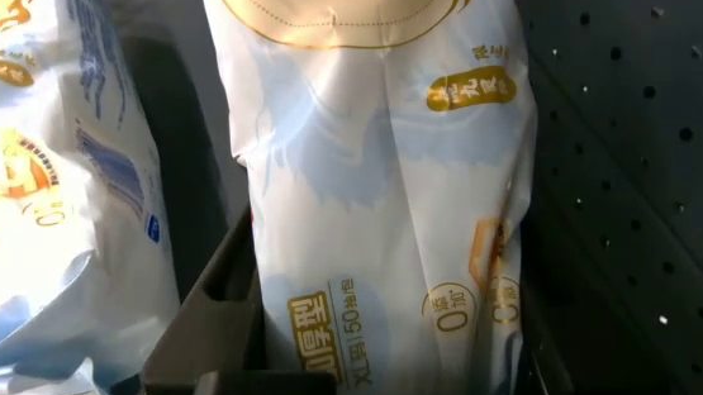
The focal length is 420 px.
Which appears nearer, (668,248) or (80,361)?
(80,361)

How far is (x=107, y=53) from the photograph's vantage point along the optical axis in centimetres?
16.2

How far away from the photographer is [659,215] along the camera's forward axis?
0.729 ft

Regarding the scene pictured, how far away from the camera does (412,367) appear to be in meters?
0.084

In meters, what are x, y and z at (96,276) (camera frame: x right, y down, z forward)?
(-0.064, 0.020, 0.105)

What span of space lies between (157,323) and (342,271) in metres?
0.102

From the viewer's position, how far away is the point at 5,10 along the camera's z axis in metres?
0.132

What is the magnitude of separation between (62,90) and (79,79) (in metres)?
0.012

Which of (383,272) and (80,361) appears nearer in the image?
(383,272)

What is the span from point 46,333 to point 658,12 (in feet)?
0.916

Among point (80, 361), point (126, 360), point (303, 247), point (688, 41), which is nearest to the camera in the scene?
point (303, 247)

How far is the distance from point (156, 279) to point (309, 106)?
10.1cm

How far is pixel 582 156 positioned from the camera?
0.826 ft

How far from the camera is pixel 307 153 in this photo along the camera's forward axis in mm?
81

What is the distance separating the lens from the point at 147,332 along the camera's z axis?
149mm

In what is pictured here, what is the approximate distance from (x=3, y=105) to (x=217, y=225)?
0.387ft

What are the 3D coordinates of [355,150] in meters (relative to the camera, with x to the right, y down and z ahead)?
(0.001, -0.009, 0.082)

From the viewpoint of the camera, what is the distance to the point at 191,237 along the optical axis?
21.9 cm

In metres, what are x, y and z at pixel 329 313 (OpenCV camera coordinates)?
(-0.004, 0.023, 0.083)

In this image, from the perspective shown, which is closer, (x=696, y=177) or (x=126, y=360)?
(x=126, y=360)

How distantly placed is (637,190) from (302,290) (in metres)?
0.220

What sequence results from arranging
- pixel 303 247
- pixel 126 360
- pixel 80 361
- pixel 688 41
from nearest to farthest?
pixel 303 247, pixel 80 361, pixel 126 360, pixel 688 41

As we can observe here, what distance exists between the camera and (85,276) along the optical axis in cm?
10.2
